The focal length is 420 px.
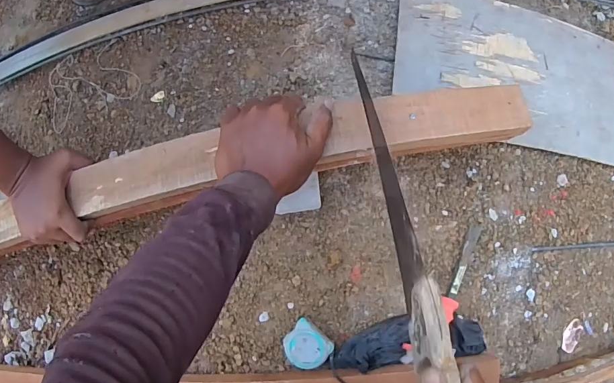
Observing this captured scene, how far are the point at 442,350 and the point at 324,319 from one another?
312mm

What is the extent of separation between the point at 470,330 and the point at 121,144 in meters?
0.624

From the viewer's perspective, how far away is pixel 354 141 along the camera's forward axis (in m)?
0.444

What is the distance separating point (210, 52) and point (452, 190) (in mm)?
442

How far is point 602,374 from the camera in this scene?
0.545 meters

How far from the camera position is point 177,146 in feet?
1.501

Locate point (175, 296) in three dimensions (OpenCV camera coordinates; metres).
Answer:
(-0.090, 0.067, 0.261)

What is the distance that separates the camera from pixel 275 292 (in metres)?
0.604

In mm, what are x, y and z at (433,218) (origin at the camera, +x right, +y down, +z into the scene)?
(192, 40, 612)

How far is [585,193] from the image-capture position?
2.051 feet

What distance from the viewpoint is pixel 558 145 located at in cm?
60.8

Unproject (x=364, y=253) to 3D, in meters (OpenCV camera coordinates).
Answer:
(0.084, 0.091, 0.605)

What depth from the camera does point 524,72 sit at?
0.608m

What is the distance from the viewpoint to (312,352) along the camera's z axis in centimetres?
56.5

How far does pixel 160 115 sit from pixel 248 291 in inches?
11.88

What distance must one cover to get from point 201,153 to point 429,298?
28.7 centimetres

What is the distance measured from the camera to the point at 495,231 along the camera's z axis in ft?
2.014

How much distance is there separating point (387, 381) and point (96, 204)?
46.8cm
